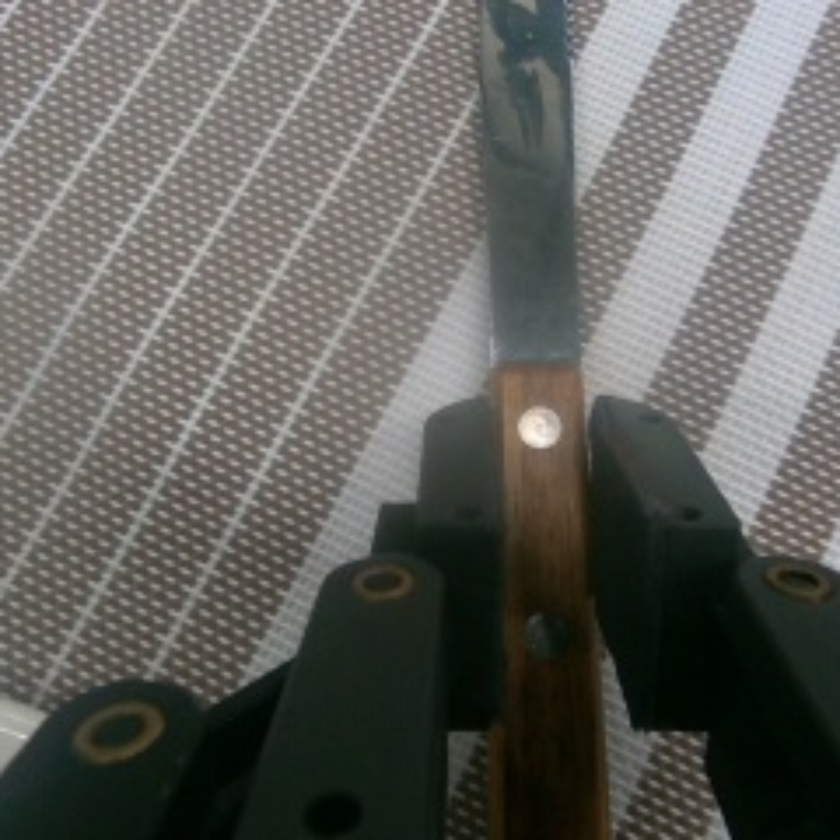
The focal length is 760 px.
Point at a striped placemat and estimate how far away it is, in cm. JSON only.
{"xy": [113, 257], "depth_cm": 12.2}
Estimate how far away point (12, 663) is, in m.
0.110
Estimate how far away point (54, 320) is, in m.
0.120
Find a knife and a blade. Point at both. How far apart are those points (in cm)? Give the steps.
Knife: at (551, 789), depth: about 8.1 cm
Blade: at (540, 309), depth: about 9.6 cm
Difference across the image: about 5.3 cm
Depth difference = 9.6 - 8.1 = 1.5 cm
Total distance = sqrt(difference across the image^2 + depth difference^2) = sqrt(5.3^2 + 1.5^2) = 5.5 cm
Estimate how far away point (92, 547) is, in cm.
11.4
